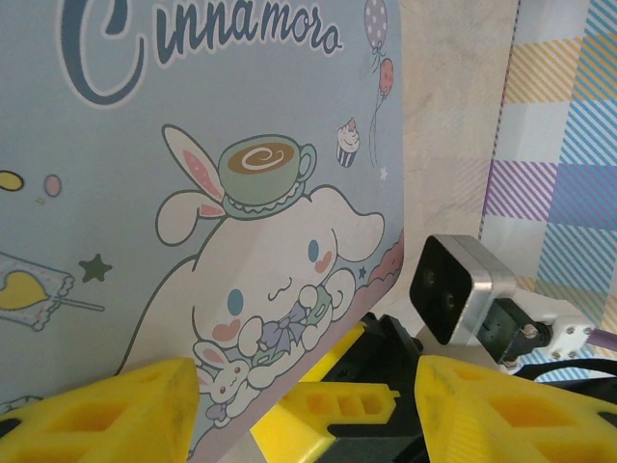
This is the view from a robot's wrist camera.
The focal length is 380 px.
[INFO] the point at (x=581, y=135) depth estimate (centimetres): 53.3
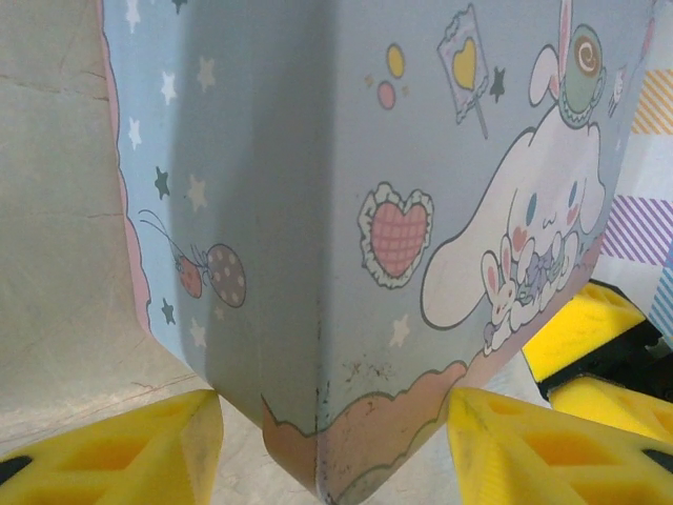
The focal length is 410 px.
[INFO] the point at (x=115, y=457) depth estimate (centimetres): 7.2
